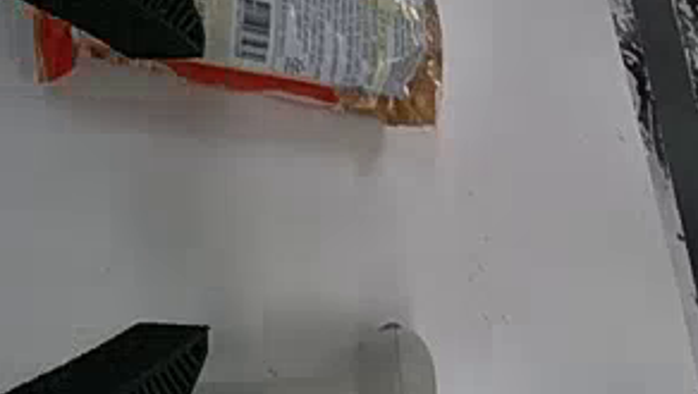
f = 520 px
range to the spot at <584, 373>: 0.368 m
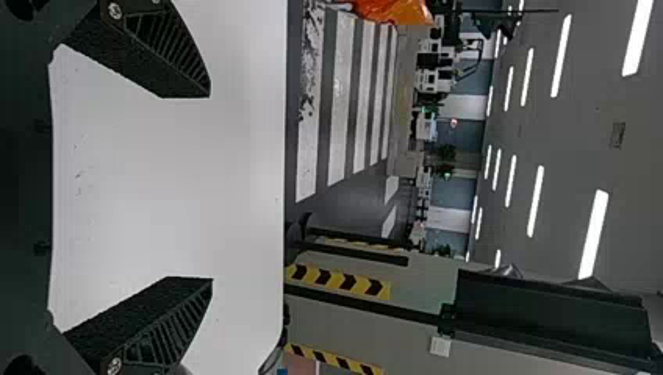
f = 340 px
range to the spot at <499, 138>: 9.923 m
